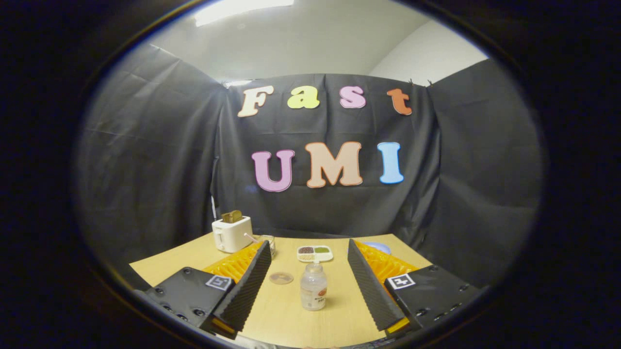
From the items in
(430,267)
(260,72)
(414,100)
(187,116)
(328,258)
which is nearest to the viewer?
(430,267)

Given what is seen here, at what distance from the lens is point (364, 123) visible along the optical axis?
3.079ft

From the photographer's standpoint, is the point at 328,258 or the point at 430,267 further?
the point at 328,258

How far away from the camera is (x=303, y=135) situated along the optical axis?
0.98m

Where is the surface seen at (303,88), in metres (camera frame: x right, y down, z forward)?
(-0.082, -0.793, 1.003)

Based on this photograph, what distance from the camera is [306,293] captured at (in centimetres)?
27.2

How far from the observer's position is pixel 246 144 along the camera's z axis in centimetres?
103.9

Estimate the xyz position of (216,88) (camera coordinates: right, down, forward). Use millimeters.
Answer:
(-836, -901, 940)

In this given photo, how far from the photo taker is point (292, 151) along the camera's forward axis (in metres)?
0.98

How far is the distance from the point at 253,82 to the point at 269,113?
471 mm

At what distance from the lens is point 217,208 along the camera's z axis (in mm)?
1042

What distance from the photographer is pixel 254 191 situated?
3.368ft

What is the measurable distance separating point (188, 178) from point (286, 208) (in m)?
0.71

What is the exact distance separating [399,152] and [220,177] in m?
1.26

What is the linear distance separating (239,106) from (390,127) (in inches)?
45.46

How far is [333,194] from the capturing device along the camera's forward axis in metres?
0.94

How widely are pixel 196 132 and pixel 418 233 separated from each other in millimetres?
1719

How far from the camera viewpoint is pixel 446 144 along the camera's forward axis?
0.77 metres

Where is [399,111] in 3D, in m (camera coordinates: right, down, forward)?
(0.607, -0.569, 0.917)

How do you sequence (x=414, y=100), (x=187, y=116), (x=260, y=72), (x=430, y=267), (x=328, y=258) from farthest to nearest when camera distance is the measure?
(x=260, y=72) > (x=414, y=100) > (x=187, y=116) > (x=328, y=258) > (x=430, y=267)

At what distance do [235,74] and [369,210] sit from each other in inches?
70.47

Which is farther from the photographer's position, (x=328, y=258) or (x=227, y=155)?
(x=227, y=155)
